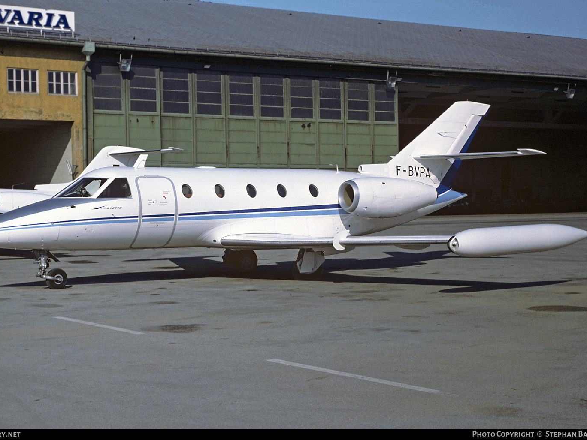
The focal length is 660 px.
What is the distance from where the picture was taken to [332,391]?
21.5 feet

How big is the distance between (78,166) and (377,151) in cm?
2352

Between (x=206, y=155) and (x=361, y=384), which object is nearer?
(x=361, y=384)

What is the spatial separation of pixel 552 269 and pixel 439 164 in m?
4.50

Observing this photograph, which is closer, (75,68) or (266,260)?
(266,260)

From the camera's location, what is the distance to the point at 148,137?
1844 inches

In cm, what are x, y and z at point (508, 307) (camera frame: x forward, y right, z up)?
(1197, 385, -157)

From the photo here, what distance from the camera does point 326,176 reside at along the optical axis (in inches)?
755

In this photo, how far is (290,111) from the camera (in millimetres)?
51378

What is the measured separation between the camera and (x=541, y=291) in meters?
14.0

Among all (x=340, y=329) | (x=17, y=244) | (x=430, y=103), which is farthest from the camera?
(x=430, y=103)

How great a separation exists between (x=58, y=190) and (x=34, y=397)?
68.9 feet

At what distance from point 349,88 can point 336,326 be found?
146 ft

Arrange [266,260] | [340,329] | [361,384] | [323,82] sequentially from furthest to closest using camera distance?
[323,82] → [266,260] → [340,329] → [361,384]

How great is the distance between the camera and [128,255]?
25.1 m

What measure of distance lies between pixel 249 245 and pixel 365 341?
7532 mm

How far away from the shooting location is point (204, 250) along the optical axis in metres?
26.7

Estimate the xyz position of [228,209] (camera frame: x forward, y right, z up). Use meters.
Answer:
(17.05, -1.66, 0.28)

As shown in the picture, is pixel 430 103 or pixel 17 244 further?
pixel 430 103

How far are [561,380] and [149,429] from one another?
4.22 m

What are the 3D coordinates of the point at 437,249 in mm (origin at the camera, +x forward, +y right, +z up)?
(26169, 5668, -1154)

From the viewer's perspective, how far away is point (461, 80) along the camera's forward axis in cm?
5717

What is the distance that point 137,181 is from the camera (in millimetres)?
16068
